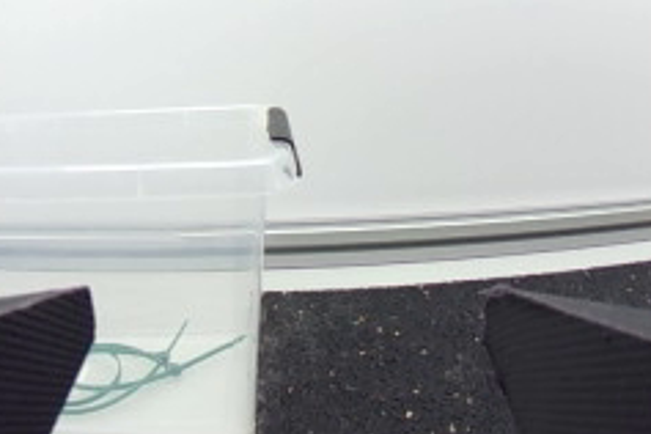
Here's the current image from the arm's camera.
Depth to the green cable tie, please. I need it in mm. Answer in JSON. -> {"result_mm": 374}
